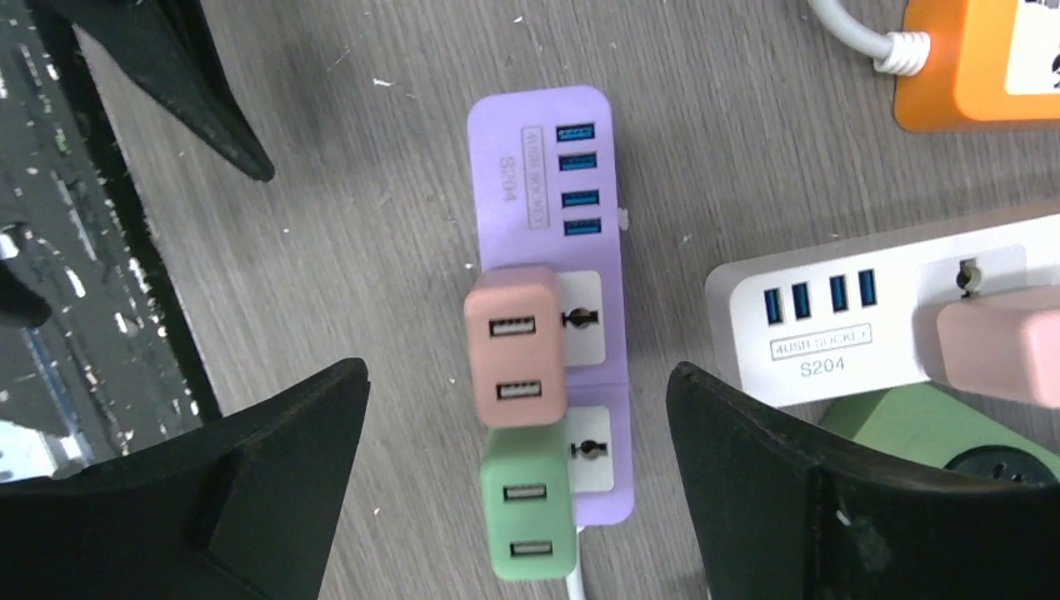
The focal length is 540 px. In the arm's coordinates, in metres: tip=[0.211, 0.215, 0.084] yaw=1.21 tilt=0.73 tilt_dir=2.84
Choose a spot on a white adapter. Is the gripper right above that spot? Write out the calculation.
White adapter: pixel (823, 311)
Spot straight below the gripper: (512, 372)
Gap right in the image ≈ 0.102 m
Gap up in the image ≈ 0.012 m
Image right, in the arm's axes = (cos(yaw), sin(yaw)) = (cos(1.21), sin(1.21)) = (0.353, 0.936)
Image up, in the arm's axes = (-sin(yaw), cos(yaw)) = (-0.936, 0.353)
Move = gap right · image right + gap up · image up = 0.102 · (0.353, 0.936) + 0.012 · (-0.936, 0.353) = (0.025, 0.100) m
Goal = tip + move = (0.211, 0.215) + (0.025, 0.100) = (0.236, 0.315) m
Length of the move = √(0.025² + 0.100²) = 0.103 m
Lined up (within 0.02 m)? 0.103 ≥ 0.02, so no
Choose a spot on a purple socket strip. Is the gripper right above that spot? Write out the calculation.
Purple socket strip: pixel (539, 130)
Spot straight below the gripper: (512, 372)
Gap right in the image ≈ 0.006 m
Gap up in the image ≈ 0.072 m
Image right, in the arm's axes = (cos(yaw), sin(yaw)) = (cos(1.21), sin(1.21)) = (0.353, 0.936)
Image up, in the arm's axes = (-sin(yaw), cos(yaw)) = (-0.936, 0.353)
Move = gap right · image right + gap up · image up = 0.006 · (0.353, 0.936) + 0.072 · (-0.936, 0.353) = (-0.065, 0.031) m
Goal = tip + move = (0.211, 0.215) + (-0.065, 0.031) = (0.146, 0.246) m
Length of the move = √((-0.065)² + 0.031²) = 0.072 m
Lined up (within 0.02 m)? 0.072 ≥ 0.02, so no
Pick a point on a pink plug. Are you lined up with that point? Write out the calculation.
Pink plug: pixel (999, 330)
Spot straight below the gripper: (512, 372)
Gap right in the image ≈ 0.131 m
Gap up in the image ≈ 0.013 m
Image right, in the arm's axes = (cos(yaw), sin(yaw)) = (cos(1.21), sin(1.21)) = (0.353, 0.936)
Image up, in the arm's axes = (-sin(yaw), cos(yaw)) = (-0.936, 0.353)
Move = gap right · image right + gap up · image up = 0.131 · (0.353, 0.936) + 0.013 · (-0.936, 0.353) = (0.034, 0.127) m
Goal = tip + move = (0.211, 0.215) + (0.034, 0.127) = (0.245, 0.342) m
Length of the move = √(0.034² + 0.127²) = 0.131 m
Lined up (within 0.02 m)? 0.131 ≥ 0.02, so no
